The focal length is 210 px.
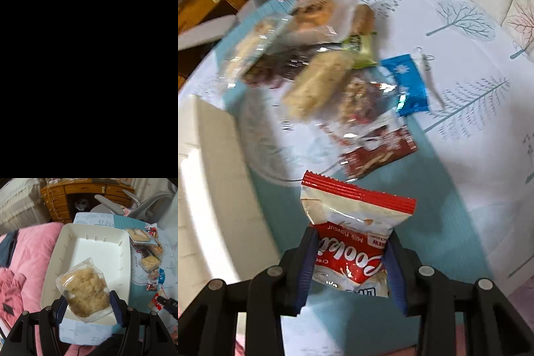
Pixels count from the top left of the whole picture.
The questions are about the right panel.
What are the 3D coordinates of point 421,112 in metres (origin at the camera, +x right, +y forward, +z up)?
(0.079, 0.227, 0.078)

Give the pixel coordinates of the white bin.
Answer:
[209, 182]

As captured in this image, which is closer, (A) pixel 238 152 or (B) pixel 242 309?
(B) pixel 242 309

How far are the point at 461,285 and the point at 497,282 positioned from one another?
0.211 metres

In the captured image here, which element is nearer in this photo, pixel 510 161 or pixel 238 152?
pixel 510 161

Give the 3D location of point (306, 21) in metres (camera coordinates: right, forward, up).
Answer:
(-0.059, 0.192, 0.193)

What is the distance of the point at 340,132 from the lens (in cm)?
24.3

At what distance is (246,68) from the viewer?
0.211m

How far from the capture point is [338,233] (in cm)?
11.2

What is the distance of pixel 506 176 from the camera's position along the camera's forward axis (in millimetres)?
201

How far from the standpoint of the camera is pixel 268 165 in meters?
0.262

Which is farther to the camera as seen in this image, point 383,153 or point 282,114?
point 282,114

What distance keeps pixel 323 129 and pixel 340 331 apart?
0.921 feet

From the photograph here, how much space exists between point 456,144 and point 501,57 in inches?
6.63

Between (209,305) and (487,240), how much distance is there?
263 millimetres

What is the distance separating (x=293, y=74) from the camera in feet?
0.842

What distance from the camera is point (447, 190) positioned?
21.7 centimetres

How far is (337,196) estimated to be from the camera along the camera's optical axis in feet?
0.361
